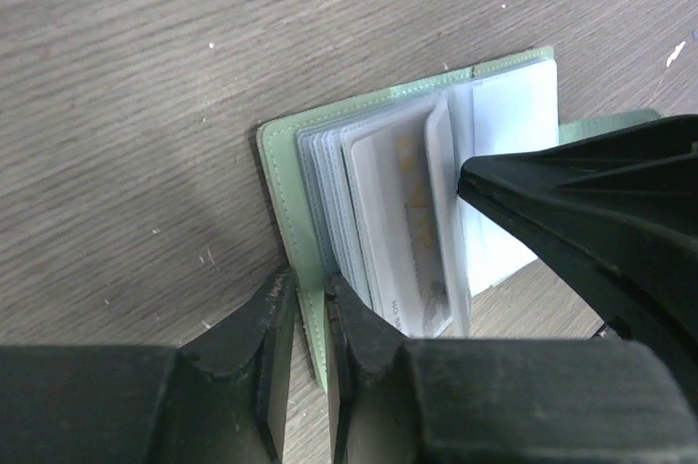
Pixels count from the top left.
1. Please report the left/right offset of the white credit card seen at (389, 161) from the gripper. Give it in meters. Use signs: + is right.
0.029
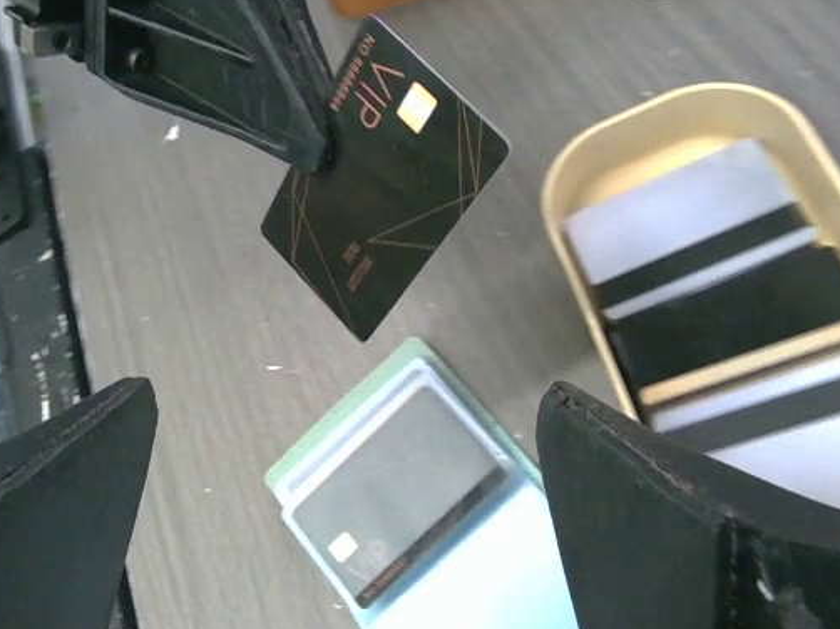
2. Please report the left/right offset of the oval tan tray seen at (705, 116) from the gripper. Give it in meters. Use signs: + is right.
0.151
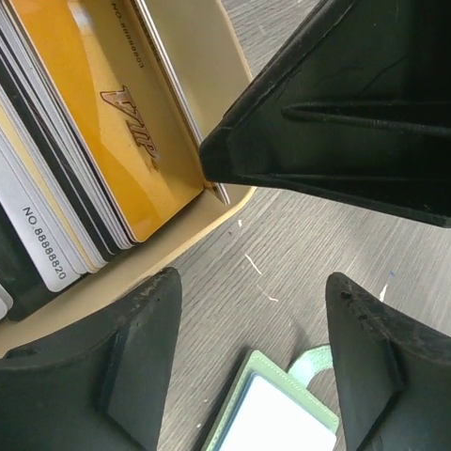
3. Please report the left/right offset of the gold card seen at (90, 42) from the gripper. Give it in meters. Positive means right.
-0.054
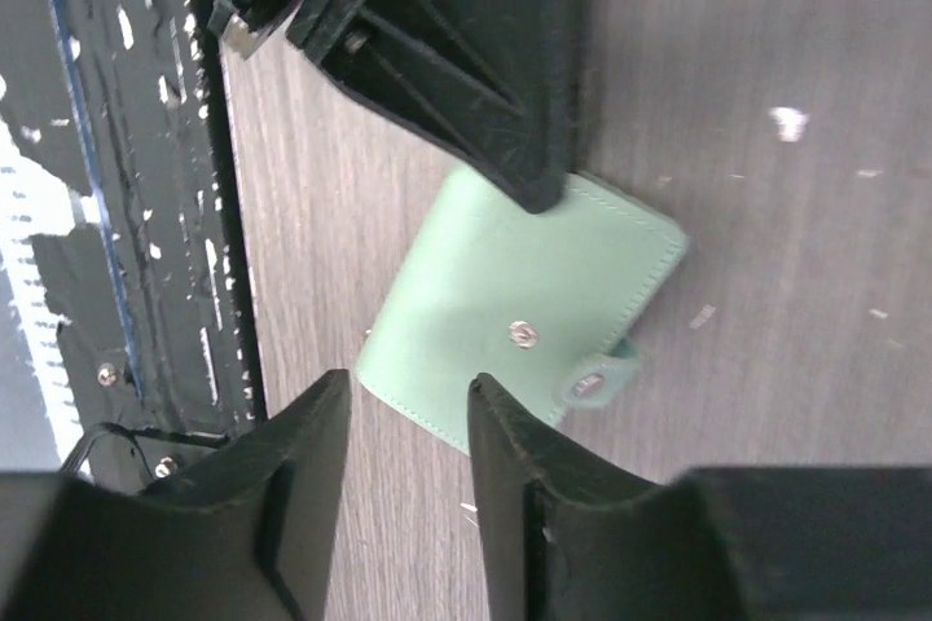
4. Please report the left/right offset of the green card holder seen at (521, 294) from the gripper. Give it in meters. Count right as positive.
0.038
